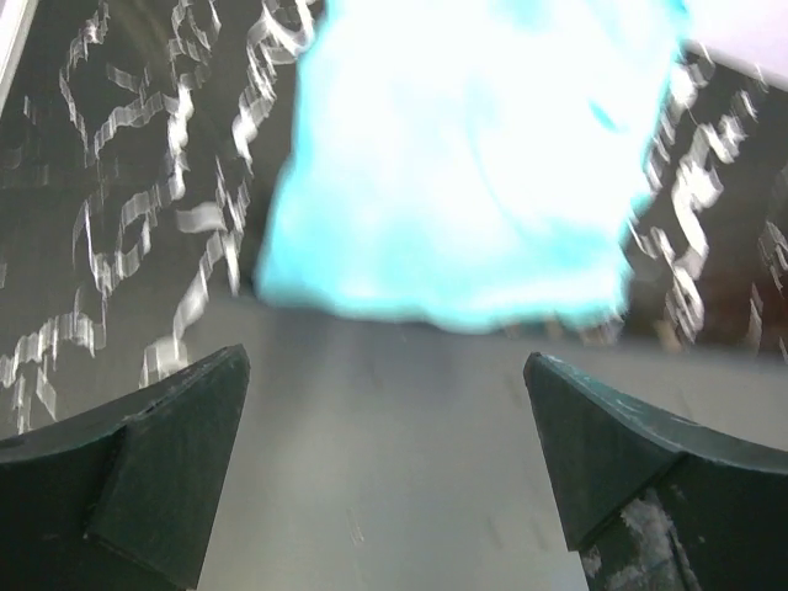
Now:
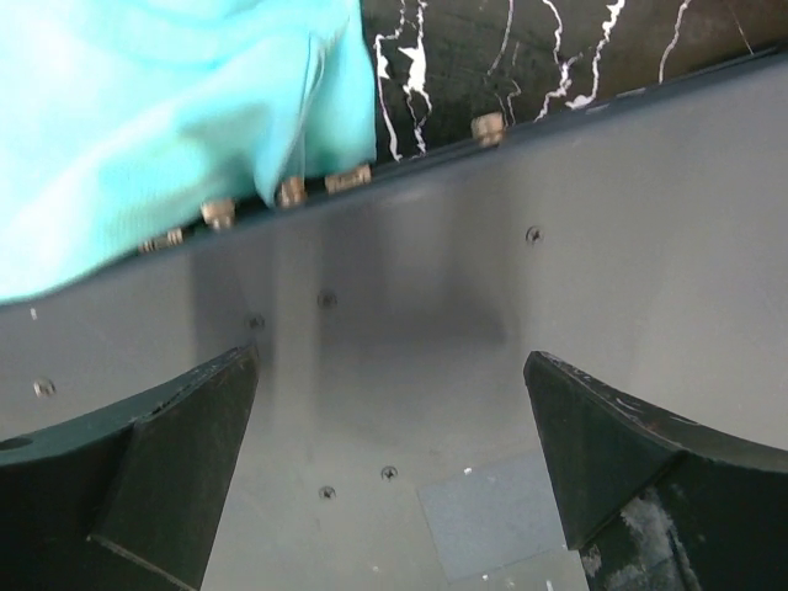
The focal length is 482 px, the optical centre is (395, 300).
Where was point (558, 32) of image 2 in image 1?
hidden
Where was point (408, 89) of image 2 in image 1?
hidden
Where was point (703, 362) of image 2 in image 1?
out of view
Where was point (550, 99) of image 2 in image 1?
hidden
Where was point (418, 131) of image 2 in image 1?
hidden
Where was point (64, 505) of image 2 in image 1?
on the gripper
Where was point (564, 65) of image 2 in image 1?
hidden
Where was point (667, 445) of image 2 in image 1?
on the gripper
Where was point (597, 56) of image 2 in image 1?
hidden
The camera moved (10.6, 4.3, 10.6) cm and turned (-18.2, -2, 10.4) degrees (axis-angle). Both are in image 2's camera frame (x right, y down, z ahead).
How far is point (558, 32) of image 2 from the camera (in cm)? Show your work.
Same point in image 1: hidden, so can't triangulate
Depth ≈ 17.3 cm
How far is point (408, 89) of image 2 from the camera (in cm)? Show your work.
Same point in image 1: hidden, so can't triangulate
Depth ≈ 17.3 cm
